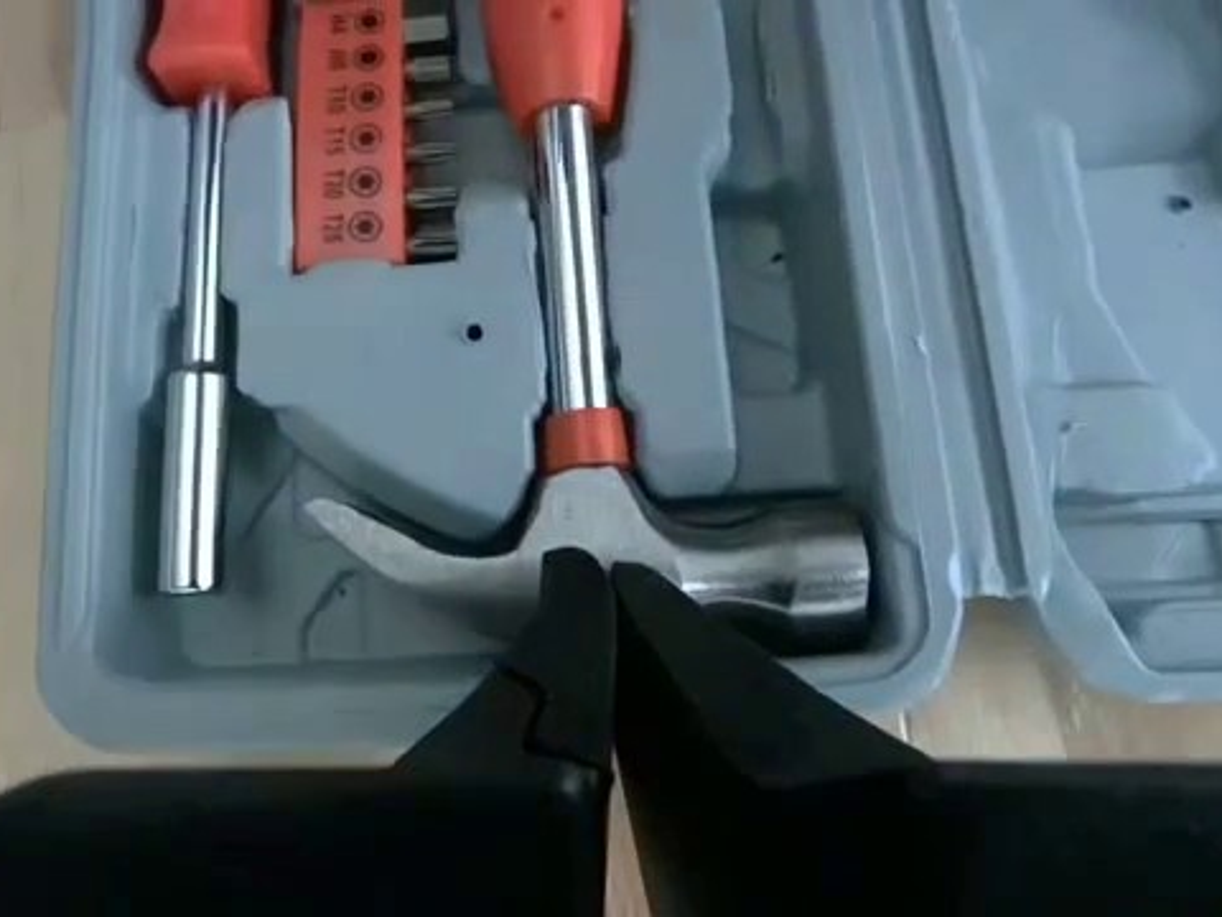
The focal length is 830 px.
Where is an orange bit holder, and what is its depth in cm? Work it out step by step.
Location: (372, 138)
Endpoints: (294, 136), (406, 136)
Apparent span = 406 − 294 = 112 px
Actual span ≈ 1.7 cm
Depth = focal length × actual span / apparent span = 830 × 1.7 / 112 = 12.6 cm
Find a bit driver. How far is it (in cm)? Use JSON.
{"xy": [194, 334], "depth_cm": 11.4}
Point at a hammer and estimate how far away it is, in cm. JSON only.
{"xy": [576, 383], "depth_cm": 11.0}
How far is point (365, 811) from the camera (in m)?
0.03
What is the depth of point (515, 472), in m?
0.11
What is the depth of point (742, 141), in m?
0.12
